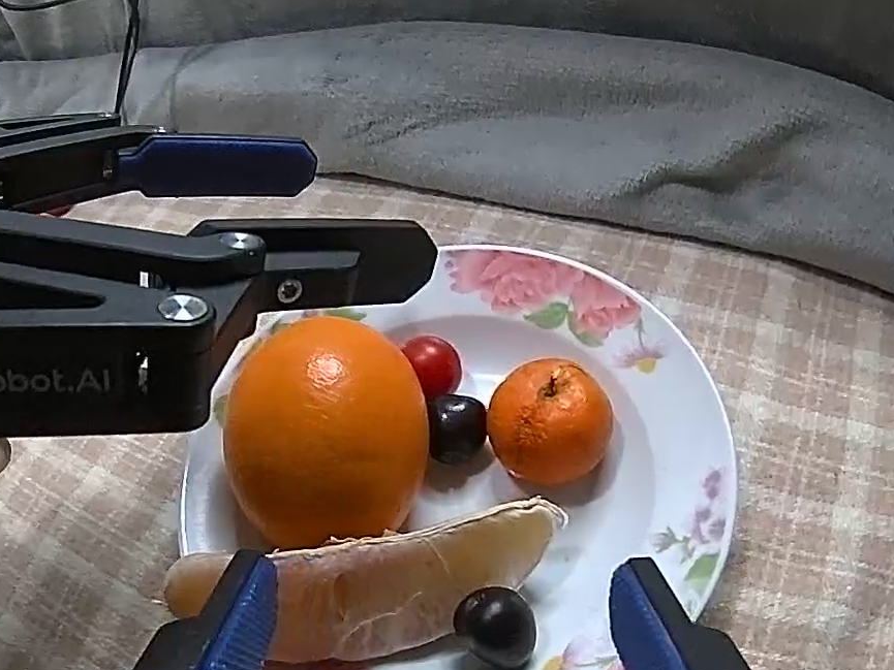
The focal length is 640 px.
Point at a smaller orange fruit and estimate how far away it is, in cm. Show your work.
Location: (550, 424)
Edges: (550, 358), (550, 484)
Size in pixels = 484 - 358 = 126 px
Actual size: about 3.9 cm
Depth = focal length * actual size / size in pixels = 640 * 3.9 / 126 = 19.8 cm
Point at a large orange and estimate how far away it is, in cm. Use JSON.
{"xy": [327, 410], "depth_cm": 16.8}
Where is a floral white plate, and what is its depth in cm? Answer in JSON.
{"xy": [659, 493], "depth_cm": 18.7}
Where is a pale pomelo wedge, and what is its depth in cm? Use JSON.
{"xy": [356, 597], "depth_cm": 16.5}
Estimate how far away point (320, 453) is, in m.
0.166
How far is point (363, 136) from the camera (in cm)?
30.5
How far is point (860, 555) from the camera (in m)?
0.180
